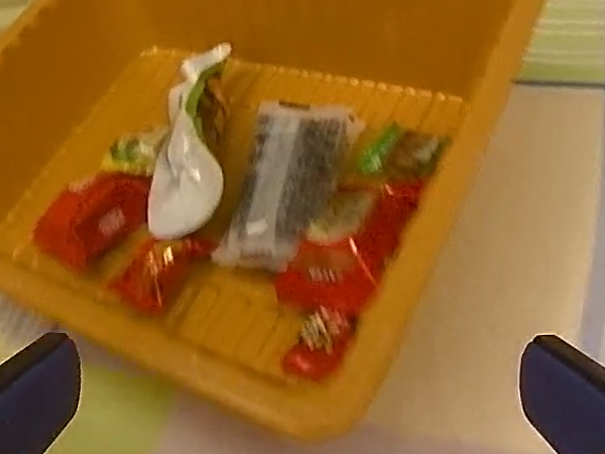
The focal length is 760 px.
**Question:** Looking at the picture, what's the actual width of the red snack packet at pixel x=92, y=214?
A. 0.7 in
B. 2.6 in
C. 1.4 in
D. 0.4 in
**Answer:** C.

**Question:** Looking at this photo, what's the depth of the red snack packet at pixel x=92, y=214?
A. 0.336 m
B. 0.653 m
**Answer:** A.

